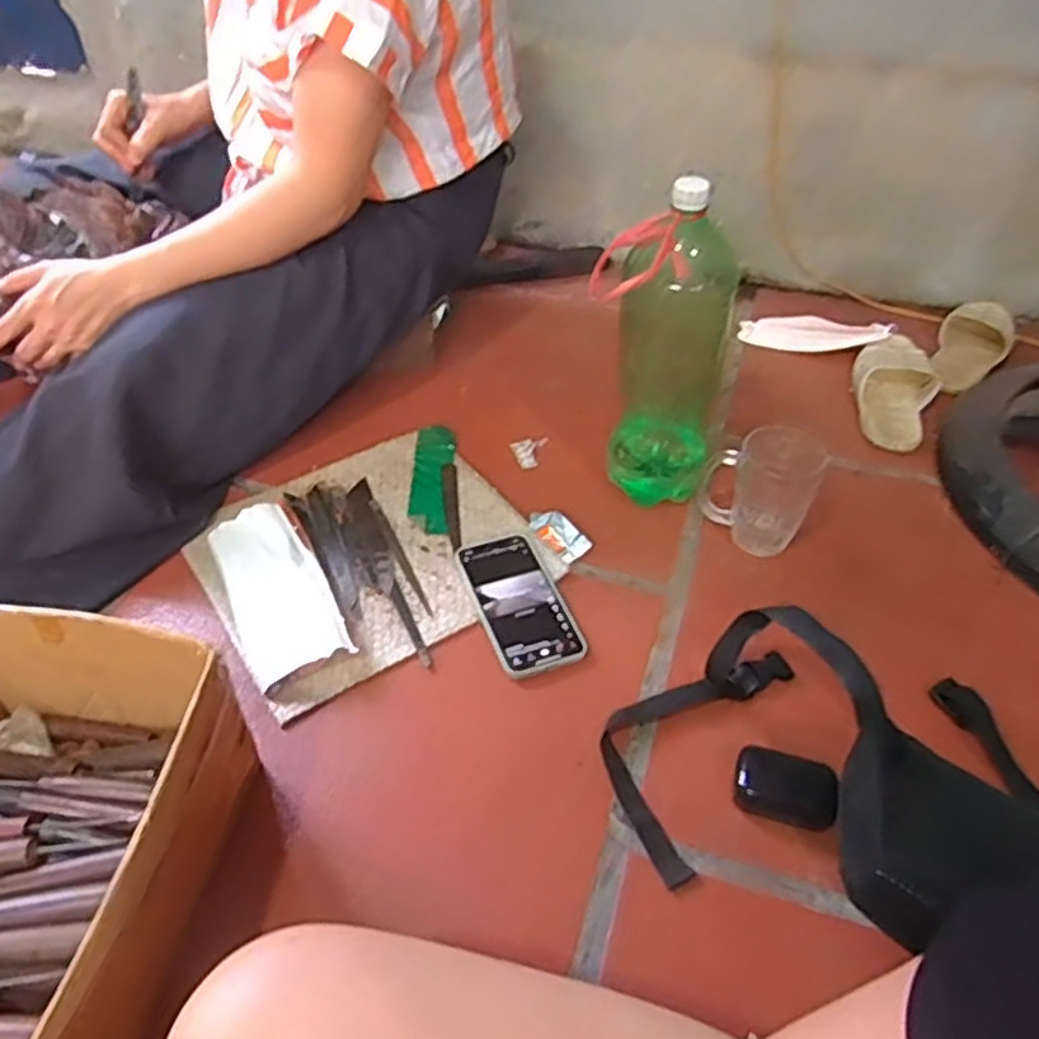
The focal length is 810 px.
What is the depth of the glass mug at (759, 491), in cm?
80.4
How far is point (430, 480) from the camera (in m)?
0.88
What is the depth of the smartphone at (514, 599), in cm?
75.8
